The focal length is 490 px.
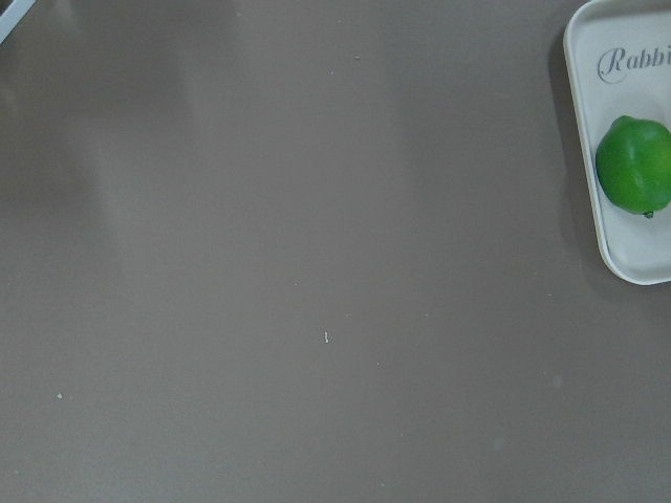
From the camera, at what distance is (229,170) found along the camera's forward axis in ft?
1.148

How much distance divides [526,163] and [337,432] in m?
0.246

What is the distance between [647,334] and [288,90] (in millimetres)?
333

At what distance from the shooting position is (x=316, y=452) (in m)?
0.354

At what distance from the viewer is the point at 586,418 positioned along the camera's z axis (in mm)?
374

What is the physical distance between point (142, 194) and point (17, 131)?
0.094 meters

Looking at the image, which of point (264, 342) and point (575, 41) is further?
point (575, 41)

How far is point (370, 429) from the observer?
1.174 feet

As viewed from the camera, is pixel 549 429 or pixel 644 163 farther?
pixel 549 429

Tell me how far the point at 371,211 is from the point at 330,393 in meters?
0.137

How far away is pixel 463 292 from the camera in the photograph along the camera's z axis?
1.201ft

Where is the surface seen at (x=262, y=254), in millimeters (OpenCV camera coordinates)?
(-53, 0, 352)

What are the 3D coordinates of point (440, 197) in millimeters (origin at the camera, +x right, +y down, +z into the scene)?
(78, -43, 365)

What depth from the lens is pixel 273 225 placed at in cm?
35.3

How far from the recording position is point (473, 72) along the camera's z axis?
36.9cm

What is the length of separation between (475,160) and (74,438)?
1.148 ft

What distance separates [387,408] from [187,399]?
0.144m

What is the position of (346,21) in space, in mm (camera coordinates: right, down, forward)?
(8, -172, 360)

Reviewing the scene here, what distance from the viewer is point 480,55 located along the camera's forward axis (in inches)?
14.56

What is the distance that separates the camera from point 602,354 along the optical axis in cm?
37.6

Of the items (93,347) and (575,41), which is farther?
(575,41)
